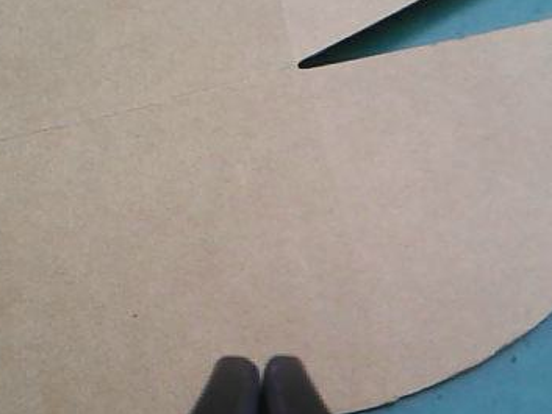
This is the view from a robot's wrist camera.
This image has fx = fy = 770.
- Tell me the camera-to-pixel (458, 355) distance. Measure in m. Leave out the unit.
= 0.203
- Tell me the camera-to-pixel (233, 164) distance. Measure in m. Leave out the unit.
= 0.227
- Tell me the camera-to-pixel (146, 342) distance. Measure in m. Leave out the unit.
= 0.210
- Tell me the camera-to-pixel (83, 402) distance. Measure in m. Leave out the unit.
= 0.205
